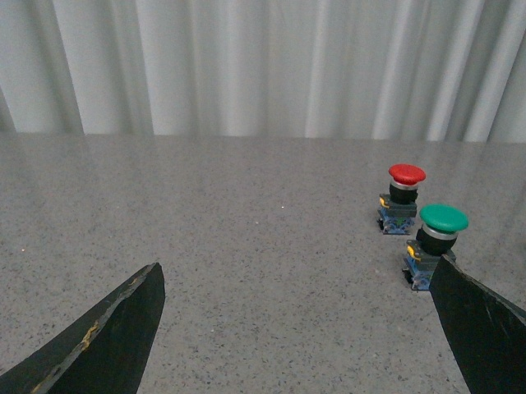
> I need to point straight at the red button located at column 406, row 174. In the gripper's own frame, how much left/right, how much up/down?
right 144 millimetres; down 83 millimetres
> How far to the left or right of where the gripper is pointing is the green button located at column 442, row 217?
right 143 millimetres
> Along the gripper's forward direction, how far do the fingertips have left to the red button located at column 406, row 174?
239 millimetres
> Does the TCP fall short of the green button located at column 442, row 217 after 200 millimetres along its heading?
no
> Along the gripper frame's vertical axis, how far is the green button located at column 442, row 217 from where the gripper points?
down 84 millimetres
